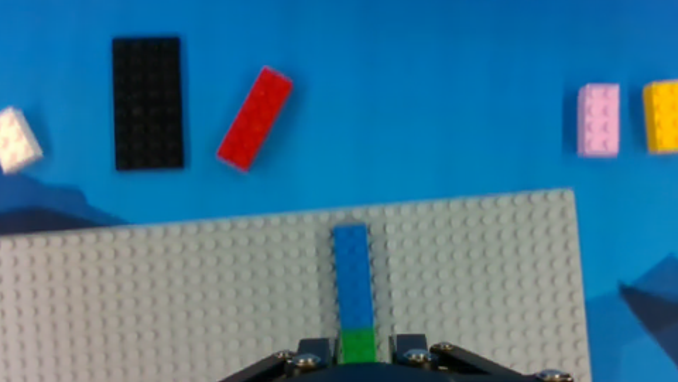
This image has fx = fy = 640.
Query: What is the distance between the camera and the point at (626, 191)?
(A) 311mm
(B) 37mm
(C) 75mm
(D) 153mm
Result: (A)
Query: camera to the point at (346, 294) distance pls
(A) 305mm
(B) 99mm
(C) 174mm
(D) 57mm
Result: (A)
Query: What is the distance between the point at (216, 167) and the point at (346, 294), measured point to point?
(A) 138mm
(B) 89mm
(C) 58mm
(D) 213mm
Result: (B)
